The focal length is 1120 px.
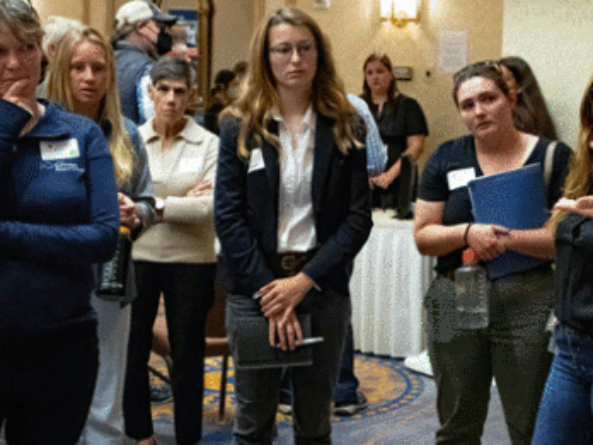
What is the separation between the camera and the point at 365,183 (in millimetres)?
3076

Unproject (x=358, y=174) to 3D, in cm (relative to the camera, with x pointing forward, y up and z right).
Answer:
(307, 13, 17)

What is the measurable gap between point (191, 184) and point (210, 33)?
6.19m

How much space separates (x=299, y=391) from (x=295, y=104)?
0.77 m

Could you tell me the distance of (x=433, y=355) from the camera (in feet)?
10.2

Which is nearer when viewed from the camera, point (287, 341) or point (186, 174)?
point (287, 341)

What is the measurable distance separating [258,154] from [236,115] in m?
0.15

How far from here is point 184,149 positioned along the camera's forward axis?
13.5ft

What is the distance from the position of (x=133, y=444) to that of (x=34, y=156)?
84.0 inches

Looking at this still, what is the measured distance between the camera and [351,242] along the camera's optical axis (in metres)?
3.00

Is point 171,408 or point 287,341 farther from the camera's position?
point 171,408

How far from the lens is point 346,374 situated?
16.3 feet

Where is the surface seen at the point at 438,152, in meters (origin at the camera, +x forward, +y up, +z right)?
(3.27, 0.21, 0.42)

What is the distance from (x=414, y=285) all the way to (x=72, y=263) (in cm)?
344

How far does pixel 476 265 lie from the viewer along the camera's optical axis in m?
3.04

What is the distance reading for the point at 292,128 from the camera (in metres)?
3.05

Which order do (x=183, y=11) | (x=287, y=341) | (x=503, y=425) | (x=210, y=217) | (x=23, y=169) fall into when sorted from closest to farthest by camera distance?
1. (x=23, y=169)
2. (x=287, y=341)
3. (x=210, y=217)
4. (x=503, y=425)
5. (x=183, y=11)

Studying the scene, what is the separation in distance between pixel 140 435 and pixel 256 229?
1.50m

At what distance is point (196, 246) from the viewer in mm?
3996

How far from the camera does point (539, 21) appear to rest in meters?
6.42

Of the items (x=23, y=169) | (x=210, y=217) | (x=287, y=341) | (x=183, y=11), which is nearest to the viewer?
(x=23, y=169)

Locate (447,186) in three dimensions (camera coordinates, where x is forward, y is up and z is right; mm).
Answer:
(3187, 102, 432)
